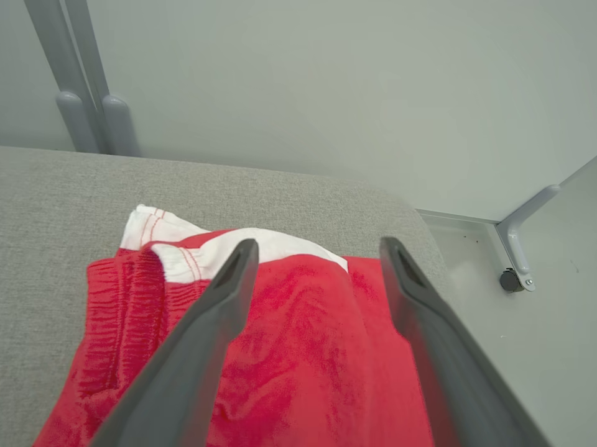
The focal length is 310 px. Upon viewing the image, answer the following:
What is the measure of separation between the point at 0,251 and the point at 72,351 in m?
0.095

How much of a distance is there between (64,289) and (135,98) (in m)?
0.400

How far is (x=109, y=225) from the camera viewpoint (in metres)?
0.250

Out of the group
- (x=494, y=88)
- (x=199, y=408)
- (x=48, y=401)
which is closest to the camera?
(x=199, y=408)

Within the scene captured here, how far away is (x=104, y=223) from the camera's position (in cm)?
25.0

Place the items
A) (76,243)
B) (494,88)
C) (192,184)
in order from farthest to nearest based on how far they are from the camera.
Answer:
1. (494,88)
2. (192,184)
3. (76,243)

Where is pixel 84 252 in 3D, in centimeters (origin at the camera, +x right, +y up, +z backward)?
(-15.9, -2.1, -23.1)

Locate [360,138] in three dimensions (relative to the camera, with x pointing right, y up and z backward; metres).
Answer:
(0.129, 0.175, -0.630)

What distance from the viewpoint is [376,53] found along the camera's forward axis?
48.9 cm

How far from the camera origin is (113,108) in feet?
1.690

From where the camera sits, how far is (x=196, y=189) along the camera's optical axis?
30.0cm

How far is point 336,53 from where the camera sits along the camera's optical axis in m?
0.482

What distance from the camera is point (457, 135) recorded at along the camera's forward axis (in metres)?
0.620

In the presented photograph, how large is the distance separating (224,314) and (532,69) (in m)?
0.646

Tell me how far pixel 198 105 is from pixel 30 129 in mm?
288

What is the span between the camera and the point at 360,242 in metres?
0.311

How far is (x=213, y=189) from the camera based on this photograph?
306mm

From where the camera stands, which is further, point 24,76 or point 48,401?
point 24,76

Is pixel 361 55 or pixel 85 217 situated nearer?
pixel 85 217

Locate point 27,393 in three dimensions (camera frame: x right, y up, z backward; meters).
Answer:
(-0.155, -0.098, -0.174)

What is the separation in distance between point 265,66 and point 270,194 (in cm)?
27.4

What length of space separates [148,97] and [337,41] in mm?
317
